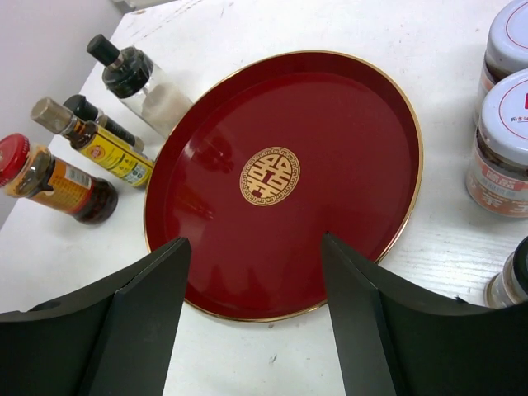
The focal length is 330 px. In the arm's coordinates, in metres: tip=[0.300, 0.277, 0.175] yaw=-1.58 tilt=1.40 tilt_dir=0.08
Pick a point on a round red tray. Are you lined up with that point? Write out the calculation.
Round red tray: at (301, 148)
Where the gripper would land if lowered vertically: (338, 303)
Offset right in the image ≈ -0.018 m
Offset up in the image ≈ 0.161 m
Image right, in the arm's axes = (cos(yaw), sin(yaw)) = (cos(-1.58), sin(-1.58)) = (-0.009, -1.000)
Image up, in the arm's axes = (-sin(yaw), cos(yaw)) = (1.000, -0.009)
Move = offset right * image right + offset up * image up = -0.018 * (-0.009, -1.000) + 0.161 * (1.000, -0.009) = (0.161, 0.017) m
Target = tip + move = (0.300, 0.277) + (0.161, 0.017) = (0.461, 0.294) m
Length of the move = sqrt(0.161^2 + 0.017^2) = 0.162 m
Lined up (within 0.02 m)? 0.162 >= 0.02, so no
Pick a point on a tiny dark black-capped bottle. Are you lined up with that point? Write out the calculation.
Tiny dark black-capped bottle: at (77, 103)
Where the gripper would land if lowered vertically: (338, 303)
Offset right in the image ≈ -0.255 m
Offset up in the image ≈ 0.234 m
Image right, in the arm's axes = (cos(yaw), sin(yaw)) = (cos(-1.58), sin(-1.58)) = (-0.009, -1.000)
Image up, in the arm's axes = (-sin(yaw), cos(yaw)) = (1.000, -0.009)
Move = offset right * image right + offset up * image up = -0.255 * (-0.009, -1.000) + 0.234 * (1.000, -0.009) = (0.236, 0.253) m
Target = tip + move = (0.300, 0.277) + (0.236, 0.253) = (0.536, 0.530) m
Length of the move = sqrt(0.236^2 + 0.253^2) = 0.346 m
Lined up (within 0.02 m)? 0.346 >= 0.02, so no
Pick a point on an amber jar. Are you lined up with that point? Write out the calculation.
Amber jar: at (34, 175)
Where the gripper would land if lowered vertically: (338, 303)
Offset right in the image ≈ -0.282 m
Offset up in the image ≈ 0.137 m
Image right, in the arm's axes = (cos(yaw), sin(yaw)) = (cos(-1.58), sin(-1.58)) = (-0.009, -1.000)
Image up, in the arm's axes = (-sin(yaw), cos(yaw)) = (1.000, -0.009)
Move = offset right * image right + offset up * image up = -0.282 * (-0.009, -1.000) + 0.137 * (1.000, -0.009) = (0.140, 0.281) m
Target = tip + move = (0.300, 0.277) + (0.140, 0.281) = (0.440, 0.558) m
Length of the move = sqrt(0.140^2 + 0.281^2) = 0.314 m
Lined up (within 0.02 m)? 0.314 >= 0.02, so no
